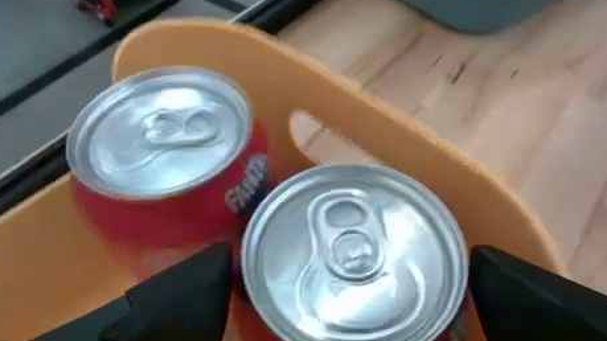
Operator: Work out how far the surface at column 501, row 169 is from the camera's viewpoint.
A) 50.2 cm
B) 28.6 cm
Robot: B
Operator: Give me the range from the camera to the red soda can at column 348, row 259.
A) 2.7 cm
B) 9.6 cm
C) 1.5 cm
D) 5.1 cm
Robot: B
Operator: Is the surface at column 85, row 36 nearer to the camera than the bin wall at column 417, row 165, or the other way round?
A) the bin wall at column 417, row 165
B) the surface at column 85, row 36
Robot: A
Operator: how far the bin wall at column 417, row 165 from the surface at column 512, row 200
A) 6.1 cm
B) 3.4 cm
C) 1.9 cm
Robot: B
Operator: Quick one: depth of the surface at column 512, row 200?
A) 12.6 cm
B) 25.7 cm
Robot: A
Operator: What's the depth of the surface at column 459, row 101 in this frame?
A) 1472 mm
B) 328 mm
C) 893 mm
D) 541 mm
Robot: B
